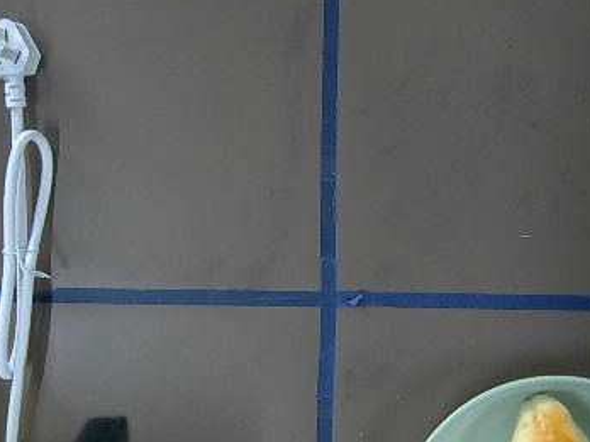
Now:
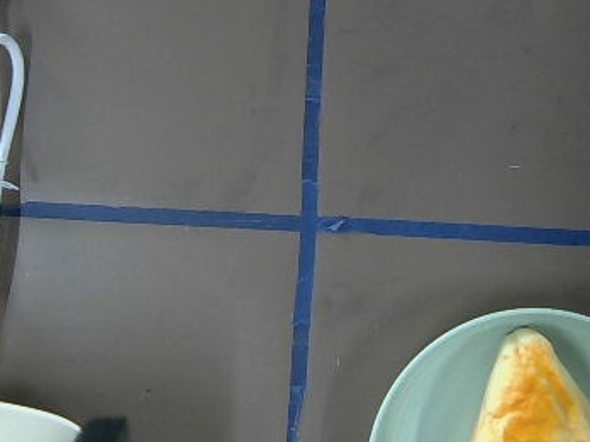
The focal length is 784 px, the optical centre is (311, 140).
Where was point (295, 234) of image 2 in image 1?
[316, 310]
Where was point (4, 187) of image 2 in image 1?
[36, 276]
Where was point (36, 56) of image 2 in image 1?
[64, 149]
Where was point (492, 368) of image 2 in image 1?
[512, 436]
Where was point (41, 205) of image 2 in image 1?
[71, 291]
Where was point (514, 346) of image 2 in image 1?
[532, 413]
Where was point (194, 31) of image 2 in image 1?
[212, 119]
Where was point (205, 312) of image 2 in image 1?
[232, 389]
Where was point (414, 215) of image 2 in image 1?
[430, 288]
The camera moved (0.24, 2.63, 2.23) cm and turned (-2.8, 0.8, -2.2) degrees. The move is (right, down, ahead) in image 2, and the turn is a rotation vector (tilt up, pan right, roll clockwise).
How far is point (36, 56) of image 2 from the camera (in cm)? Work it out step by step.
Match in image 1: (64, 149)
Lens distortion: small
Corrected for the turn = (64, 149) rotated by (2.8, -0.8, 2.2) degrees = (52, 101)
Shift in y = 101 - 56 = 45 px
Pixels from centre = 101 - 140 = -39 px
Depth = (focal length * move down - pixels from centre * move ahead) / shift = (784 * 2.63 - (-39) * 2.23) / 45 = (2061.92 - (-86.97)) / 45 = 2148.89 / 45 = 47.8 cm
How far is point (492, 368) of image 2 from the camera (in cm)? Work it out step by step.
Match in image 1: (512, 436)
Lens distortion: small
Corrected for the turn = (512, 436) rotated by (2.8, -0.8, 2.2) degrees = (487, 399)
Shift in y = 399 - 368 = 31 px
Pixels from centre = 399 - 140 = 259 px
Depth = (focal length * move down - pixels from centre * move ahead) / shift = (784 * 2.63 - 259 * 2.23) / 31 = (2061.92 - 577.57) / 31 = 1484.35 / 31 = 47.9 cm
